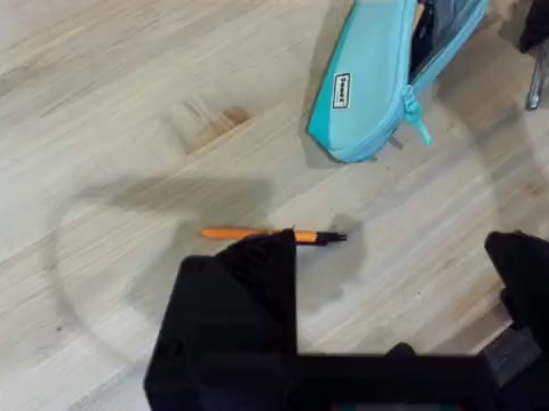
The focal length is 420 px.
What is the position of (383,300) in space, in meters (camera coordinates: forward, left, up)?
(0.445, -0.119, -0.104)

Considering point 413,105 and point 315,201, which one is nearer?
point 413,105

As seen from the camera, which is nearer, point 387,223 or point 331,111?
point 331,111

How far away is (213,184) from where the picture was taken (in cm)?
40.9

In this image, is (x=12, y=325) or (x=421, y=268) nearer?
(x=12, y=325)

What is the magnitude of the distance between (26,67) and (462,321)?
1.666ft

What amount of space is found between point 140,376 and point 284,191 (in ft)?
0.726

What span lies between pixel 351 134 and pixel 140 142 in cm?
19.7

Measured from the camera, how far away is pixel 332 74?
0.404m

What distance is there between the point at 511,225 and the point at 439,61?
0.235 metres

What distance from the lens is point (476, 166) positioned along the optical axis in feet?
1.549

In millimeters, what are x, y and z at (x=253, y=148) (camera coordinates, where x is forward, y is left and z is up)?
(418, 21, 56)

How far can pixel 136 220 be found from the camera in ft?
1.291

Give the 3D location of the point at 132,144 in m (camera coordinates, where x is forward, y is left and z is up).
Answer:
(0.394, 0.131, 0.057)

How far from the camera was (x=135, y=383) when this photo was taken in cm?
39.1

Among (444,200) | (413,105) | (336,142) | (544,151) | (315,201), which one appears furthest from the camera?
(544,151)

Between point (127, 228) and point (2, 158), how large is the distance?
0.118 m

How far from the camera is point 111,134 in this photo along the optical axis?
39.1 cm

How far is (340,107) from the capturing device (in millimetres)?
392

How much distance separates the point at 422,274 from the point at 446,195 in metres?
0.094

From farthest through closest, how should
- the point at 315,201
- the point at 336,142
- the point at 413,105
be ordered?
the point at 315,201, the point at 336,142, the point at 413,105

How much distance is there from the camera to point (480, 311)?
0.470 metres

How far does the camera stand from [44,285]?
1.235ft
